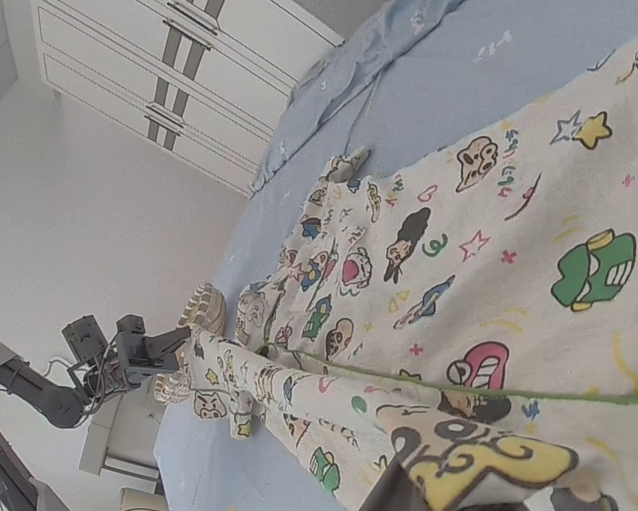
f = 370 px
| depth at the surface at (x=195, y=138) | 225 cm. |
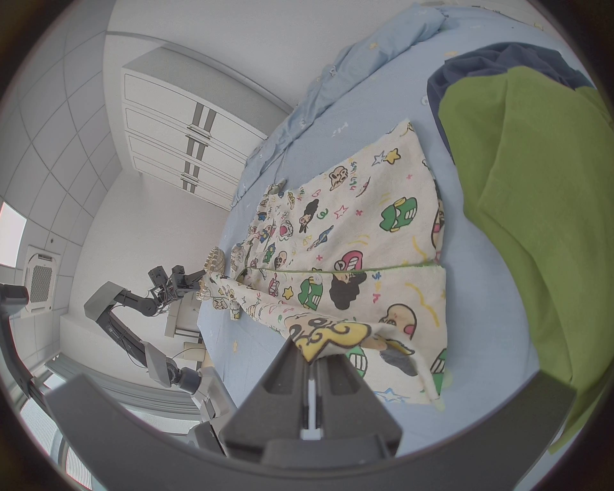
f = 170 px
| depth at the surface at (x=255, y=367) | 27 cm. |
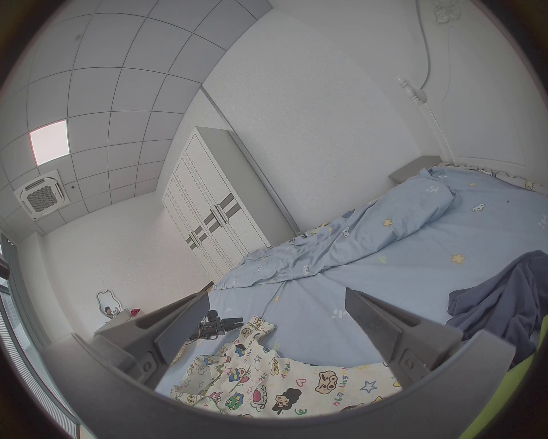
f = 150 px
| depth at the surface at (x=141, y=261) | 245 cm. |
